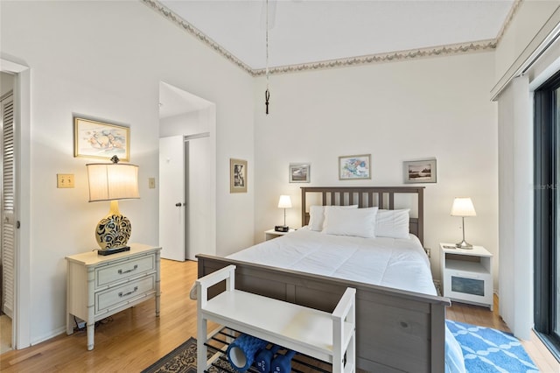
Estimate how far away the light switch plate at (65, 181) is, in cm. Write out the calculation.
Endpoints: (56, 181), (74, 181)
Physical span ≈ 14.6 cm
Span in pixels = 74 - 56 = 18 px
Focal length ≈ 250 px
Distance = focal length · physical span / span in pixels = 250 · 14.6 / 18 = 202.8 cm
